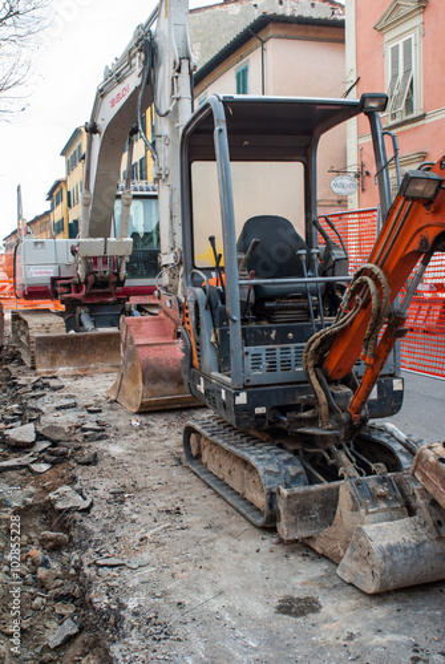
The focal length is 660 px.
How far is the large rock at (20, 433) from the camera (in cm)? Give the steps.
Edges: (4, 435), (36, 435)
Real size ≈ 29.8 cm
Apparent size = 36 − 4 = 32 px
Depth = focal length × real size / apparent size = 660 × 29.8 / 32 = 614.6 cm
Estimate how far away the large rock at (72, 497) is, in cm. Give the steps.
Edges: (47, 498), (91, 498)
Real size ≈ 30.8 cm
Apparent size = 91 − 47 = 44 px
Depth = focal length × real size / apparent size = 660 × 30.8 / 44 = 462.0 cm
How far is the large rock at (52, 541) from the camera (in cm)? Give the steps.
Edges: (39, 540), (69, 540)
Real size ≈ 18.5 cm
Apparent size = 69 − 39 = 30 px
Depth = focal length × real size / apparent size = 660 × 18.5 / 30 = 407.0 cm
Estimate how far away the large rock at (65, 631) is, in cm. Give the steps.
Edges: (49, 648), (75, 622)
Real size ≈ 17.5 cm
Apparent size = √((75 − 49)² + (648 − 622)²) = 37 px
Depth = focal length × real size / apparent size = 660 × 17.5 / 37 = 312.2 cm
